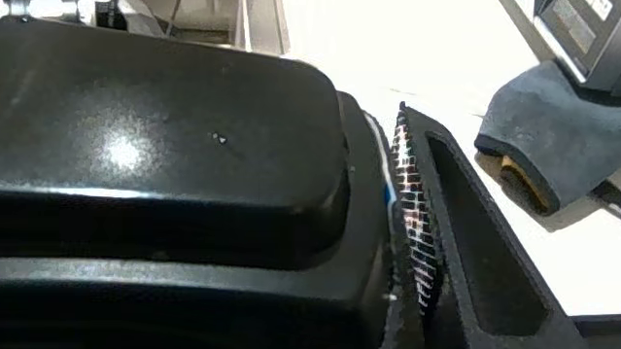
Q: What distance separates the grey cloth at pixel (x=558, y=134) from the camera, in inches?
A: About 18.2 inches.
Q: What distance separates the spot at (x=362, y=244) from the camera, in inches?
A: About 2.7 inches.
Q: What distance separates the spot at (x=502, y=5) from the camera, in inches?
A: About 25.6 inches.
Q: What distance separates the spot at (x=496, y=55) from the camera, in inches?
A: About 23.1 inches.
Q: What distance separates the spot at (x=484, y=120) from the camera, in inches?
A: About 18.8 inches.
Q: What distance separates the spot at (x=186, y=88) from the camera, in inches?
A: About 2.9 inches.
